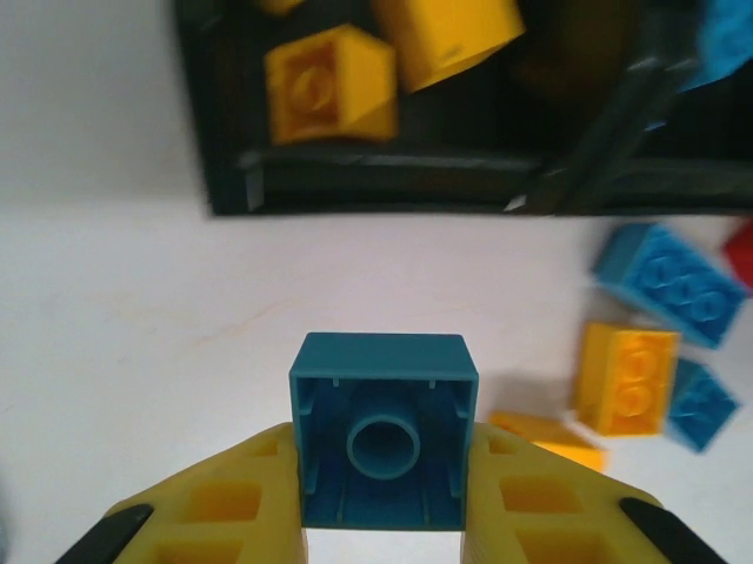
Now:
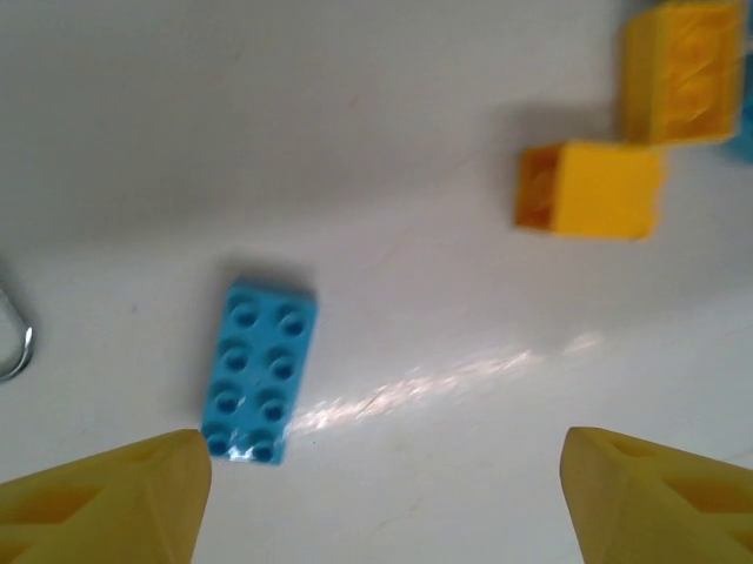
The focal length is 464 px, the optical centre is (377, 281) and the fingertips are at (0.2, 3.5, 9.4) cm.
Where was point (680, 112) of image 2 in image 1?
[623, 408]
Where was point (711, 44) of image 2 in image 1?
[651, 361]
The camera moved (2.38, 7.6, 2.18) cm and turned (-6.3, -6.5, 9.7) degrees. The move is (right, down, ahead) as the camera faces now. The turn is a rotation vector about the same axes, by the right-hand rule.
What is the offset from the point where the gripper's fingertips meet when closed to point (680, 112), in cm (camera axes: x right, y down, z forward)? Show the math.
Match in image 1: (623, 408)
Lens distortion: small
Corrected for the turn = (623, 408) rotated by (6.3, 6.5, -9.7) degrees = (704, 312)
Disparity in y = 312 - 112 = 200 px
Pixels from centre = 312 - 281 = 31 px
Depth = (focal length * move down - pixels from centre * move ahead) / disparity = (464 * 7.6 - 31 * 2.18) / 200 = (3526.4 - 67.58) / 200 = 3458.82 / 200 = 17.3 cm
Right of the camera ≈ 11.5 cm
Down from the camera ≈ -6.4 cm
From the fingertips = (right, down, depth) - fingertips = (11.5, -6.4, 17.3) - (0.2, 3.5, 9.4) = (11.3, -9.9, 7.9) cm
Would the fingertips close on that exact spot? no
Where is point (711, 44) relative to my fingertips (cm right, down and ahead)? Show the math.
Match in image 1: (651, 361)
Lens distortion: small
Corrected for the turn = (651, 361) rotated by (6.3, 6.5, -9.7) degrees = (731, 259)
Disparity in y = 259 - 44 = 215 px
Pixels from centre = 259 - 281 = -22 px
Depth = (focal length * move down - pixels from centre * move ahead) / disparity = (464 * 7.6 - (-22) * 2.18) / 215 = (3526.4 - (-47.96)) / 215 = 3574.36 / 215 = 16.6 cm
Right of the camera ≈ 12.1 cm
Down from the camera ≈ -8.6 cm
From the fingertips = (right, down, depth) - fingertips = (12.1, -8.6, 16.6) - (0.2, 3.5, 9.4) = (11.9, -12.1, 7.2) cm
Would the fingertips close on that exact spot? no
